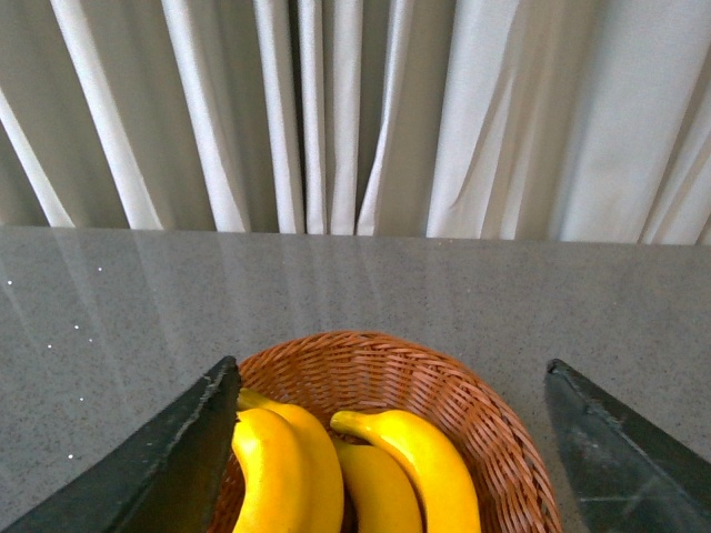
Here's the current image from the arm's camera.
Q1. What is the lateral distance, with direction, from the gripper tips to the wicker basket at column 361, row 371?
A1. Should be 4 millimetres to the left.

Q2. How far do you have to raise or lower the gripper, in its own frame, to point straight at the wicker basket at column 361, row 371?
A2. Looks like 176 millimetres down.

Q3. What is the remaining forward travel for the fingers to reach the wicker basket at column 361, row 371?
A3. Close to 190 millimetres.

